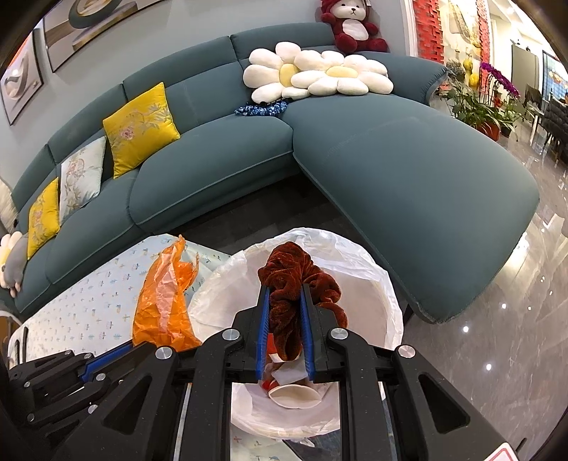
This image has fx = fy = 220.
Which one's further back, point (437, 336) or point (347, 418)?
Point (437, 336).

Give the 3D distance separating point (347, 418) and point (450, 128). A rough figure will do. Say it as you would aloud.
Eight hundred fifty-three millimetres.

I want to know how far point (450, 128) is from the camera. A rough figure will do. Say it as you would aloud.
Five hundred twenty-seven millimetres.

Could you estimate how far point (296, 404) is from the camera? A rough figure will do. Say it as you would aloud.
Two hundred eighty-five millimetres.

